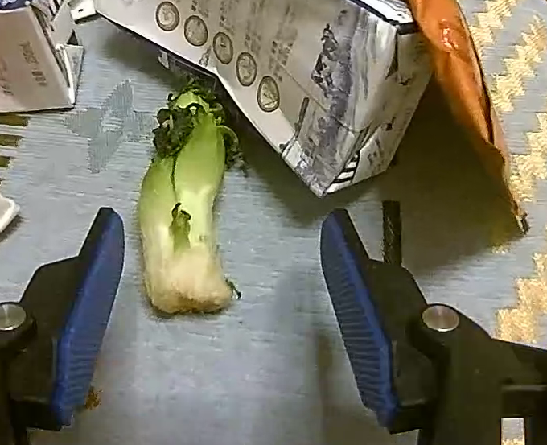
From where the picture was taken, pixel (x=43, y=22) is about 152 mm away.
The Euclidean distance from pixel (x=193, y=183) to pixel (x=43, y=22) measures 82 mm.
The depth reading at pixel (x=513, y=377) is 76 mm.
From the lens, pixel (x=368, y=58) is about 111 mm away.
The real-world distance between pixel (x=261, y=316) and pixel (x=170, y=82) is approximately 103 mm.
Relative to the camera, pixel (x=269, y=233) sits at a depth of 158 mm.
